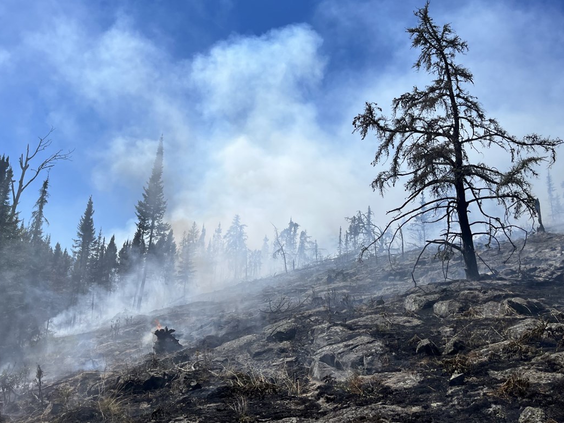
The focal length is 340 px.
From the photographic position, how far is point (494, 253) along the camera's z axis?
22930 mm

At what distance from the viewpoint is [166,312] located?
1257 inches

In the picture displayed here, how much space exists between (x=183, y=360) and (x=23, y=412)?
12.7 ft

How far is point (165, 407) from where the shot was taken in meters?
5.92

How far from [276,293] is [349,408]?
29417 millimetres

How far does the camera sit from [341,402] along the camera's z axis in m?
5.12

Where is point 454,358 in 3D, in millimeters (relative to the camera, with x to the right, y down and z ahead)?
(2674, 2300, 5550)

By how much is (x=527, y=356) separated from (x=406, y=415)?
2354 millimetres

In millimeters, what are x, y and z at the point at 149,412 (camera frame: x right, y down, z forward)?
(-2321, 3504, 5846)

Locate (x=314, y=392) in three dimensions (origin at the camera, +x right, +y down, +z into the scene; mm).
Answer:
(540, 3117, 5944)

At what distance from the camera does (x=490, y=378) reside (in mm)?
4866

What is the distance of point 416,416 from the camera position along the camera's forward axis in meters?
4.22

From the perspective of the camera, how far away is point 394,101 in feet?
35.3

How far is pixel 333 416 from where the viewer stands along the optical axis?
470 centimetres

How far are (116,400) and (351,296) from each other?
16.2 meters

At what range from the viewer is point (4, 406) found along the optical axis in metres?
7.79

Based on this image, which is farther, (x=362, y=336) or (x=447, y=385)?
(x=362, y=336)

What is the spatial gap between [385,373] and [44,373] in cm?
1281

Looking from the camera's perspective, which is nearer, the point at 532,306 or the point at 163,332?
the point at 532,306

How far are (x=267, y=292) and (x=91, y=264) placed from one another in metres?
38.8

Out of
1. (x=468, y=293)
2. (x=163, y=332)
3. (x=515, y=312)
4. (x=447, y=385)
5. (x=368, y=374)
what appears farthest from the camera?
(x=163, y=332)

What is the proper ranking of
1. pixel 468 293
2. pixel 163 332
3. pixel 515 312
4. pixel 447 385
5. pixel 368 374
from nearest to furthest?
pixel 447 385 < pixel 368 374 < pixel 515 312 < pixel 468 293 < pixel 163 332

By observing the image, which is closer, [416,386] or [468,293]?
[416,386]
